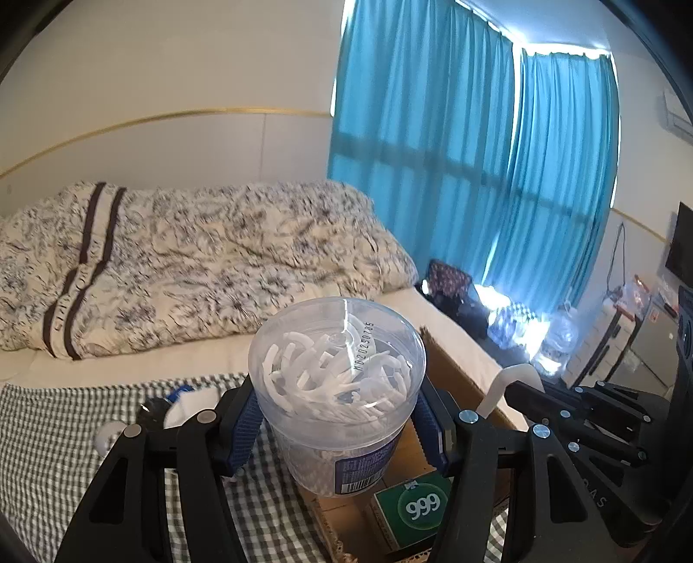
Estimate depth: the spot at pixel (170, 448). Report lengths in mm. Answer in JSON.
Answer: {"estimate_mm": 61}
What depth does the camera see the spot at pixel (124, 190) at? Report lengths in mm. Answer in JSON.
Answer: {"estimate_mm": 722}
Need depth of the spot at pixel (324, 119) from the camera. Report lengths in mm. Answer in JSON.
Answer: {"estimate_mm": 1094}
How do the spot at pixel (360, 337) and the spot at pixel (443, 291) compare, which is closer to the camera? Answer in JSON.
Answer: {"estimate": "spot at pixel (360, 337)"}
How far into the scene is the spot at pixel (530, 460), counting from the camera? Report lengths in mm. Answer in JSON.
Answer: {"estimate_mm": 50}
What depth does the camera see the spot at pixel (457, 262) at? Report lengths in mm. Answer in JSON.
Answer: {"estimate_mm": 2078}
